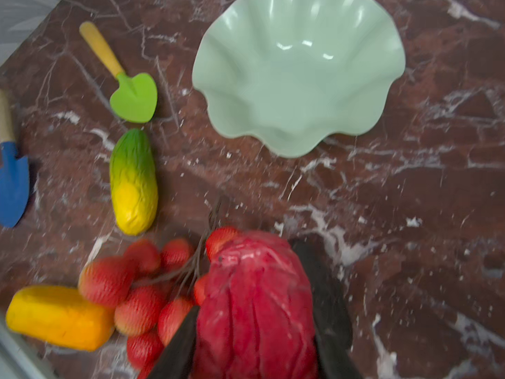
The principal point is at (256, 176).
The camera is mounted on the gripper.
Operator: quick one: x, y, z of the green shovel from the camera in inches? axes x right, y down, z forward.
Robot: (-7.0, -4.6, 14.1)
